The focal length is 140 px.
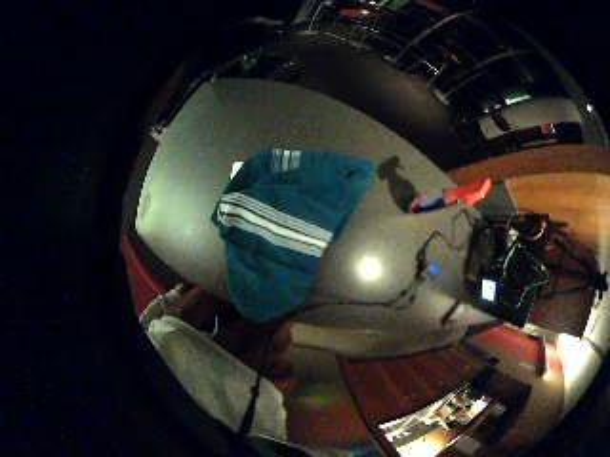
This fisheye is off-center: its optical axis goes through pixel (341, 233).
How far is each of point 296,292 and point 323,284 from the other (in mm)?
75

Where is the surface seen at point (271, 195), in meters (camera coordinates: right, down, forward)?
(-0.174, -0.096, 0.333)

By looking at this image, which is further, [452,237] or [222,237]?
[452,237]

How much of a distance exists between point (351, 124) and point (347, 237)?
14.60 inches

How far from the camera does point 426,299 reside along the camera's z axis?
457mm

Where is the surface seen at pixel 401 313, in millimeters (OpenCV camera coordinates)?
(205, 274, 431)

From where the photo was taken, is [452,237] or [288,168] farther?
[452,237]

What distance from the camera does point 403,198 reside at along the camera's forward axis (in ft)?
1.432

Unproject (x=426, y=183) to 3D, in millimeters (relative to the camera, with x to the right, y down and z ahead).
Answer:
(306, -180, 456)

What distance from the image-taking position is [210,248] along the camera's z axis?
1.007 ft

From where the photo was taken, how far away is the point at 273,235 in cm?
33.4

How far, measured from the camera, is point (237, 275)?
0.316 metres

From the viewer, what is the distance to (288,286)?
34.9 centimetres

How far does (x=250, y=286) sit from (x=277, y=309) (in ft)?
0.305

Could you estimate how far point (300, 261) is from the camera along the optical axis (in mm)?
353

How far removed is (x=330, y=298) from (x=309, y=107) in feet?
2.008

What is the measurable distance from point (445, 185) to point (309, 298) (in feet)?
2.051

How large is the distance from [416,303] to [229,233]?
624mm

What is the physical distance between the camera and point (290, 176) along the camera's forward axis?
13.95 inches

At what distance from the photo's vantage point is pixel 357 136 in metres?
0.405

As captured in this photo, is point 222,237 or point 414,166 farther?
point 414,166
